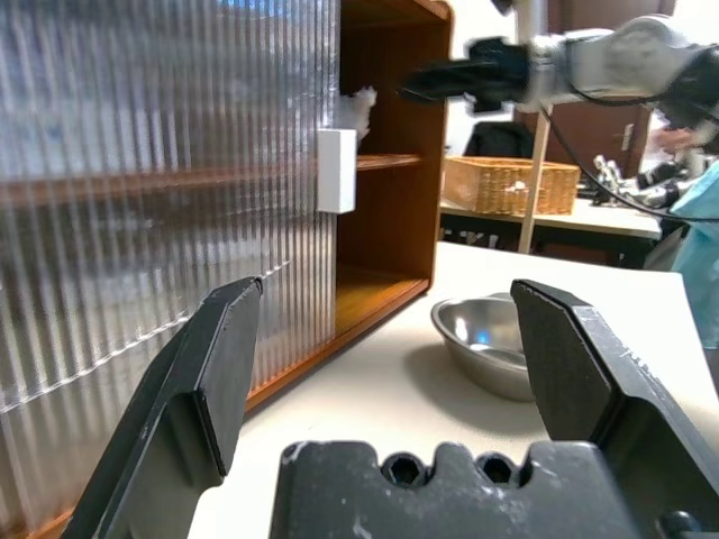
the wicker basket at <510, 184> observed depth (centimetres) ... 115.2
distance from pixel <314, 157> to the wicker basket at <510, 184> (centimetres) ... 94.2
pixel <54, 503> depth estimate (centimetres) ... 20.6
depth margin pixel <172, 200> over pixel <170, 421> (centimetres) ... 16.8
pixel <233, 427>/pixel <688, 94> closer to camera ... pixel <233, 427>
